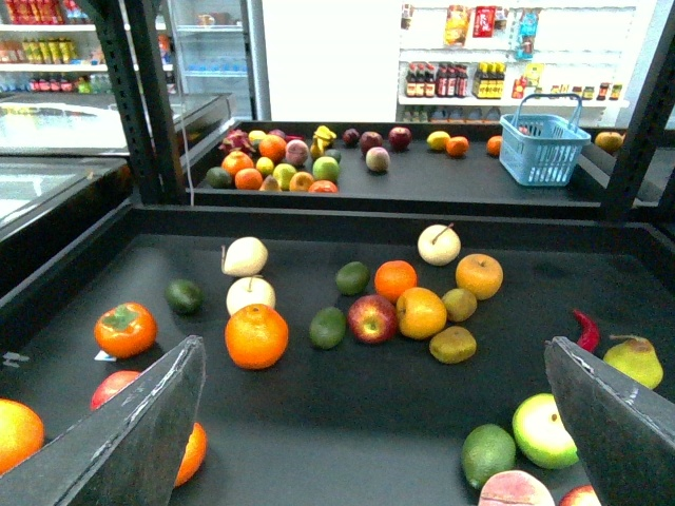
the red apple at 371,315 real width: 79 millimeters
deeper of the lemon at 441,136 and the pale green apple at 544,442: The lemon
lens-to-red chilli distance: 697 millimeters
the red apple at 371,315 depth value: 689 millimeters
